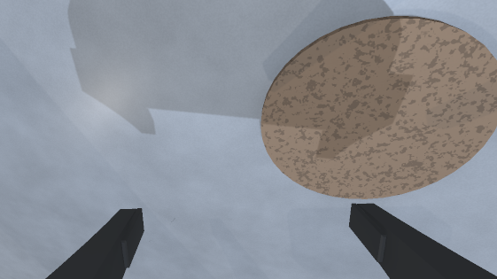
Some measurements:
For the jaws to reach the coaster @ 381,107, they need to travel 6 cm right, 4 cm up and 2 cm forward.
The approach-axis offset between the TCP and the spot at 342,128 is 3 cm.
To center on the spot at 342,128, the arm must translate right.
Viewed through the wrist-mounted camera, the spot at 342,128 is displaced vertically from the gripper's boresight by 3 cm up.
